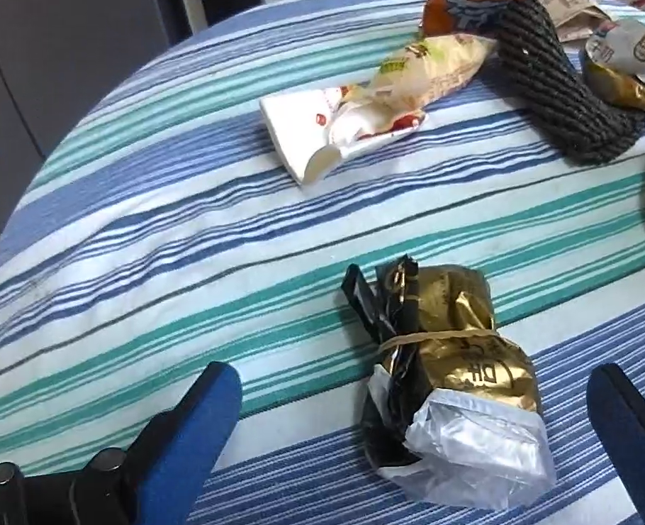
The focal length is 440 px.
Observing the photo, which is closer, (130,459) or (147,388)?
(130,459)

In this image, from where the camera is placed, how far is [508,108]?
22.2cm

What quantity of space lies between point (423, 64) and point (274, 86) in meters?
0.110

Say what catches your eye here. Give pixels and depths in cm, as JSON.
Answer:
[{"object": "striped tablecloth", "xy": [147, 215], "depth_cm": 21.2}, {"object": "gold foil packet", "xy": [451, 378], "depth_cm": 10.6}]

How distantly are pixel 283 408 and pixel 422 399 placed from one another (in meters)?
0.055

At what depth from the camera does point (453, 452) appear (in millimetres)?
94

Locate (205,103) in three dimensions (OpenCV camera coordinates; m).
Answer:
(-0.081, -0.102, 0.272)

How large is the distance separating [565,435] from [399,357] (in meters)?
0.062

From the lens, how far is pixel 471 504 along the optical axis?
10.1 cm

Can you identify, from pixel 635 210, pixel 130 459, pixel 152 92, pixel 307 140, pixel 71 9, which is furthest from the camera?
pixel 71 9

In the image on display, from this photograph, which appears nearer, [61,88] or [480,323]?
[480,323]

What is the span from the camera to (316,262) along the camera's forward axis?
0.579 ft

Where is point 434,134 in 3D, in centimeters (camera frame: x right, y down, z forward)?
(5.7, -6.6, 21.7)

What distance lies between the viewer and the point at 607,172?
0.598ft

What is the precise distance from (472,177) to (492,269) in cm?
5.4

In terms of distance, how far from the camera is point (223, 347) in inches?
6.28

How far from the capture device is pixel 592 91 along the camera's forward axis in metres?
0.206

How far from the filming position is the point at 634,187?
174 millimetres
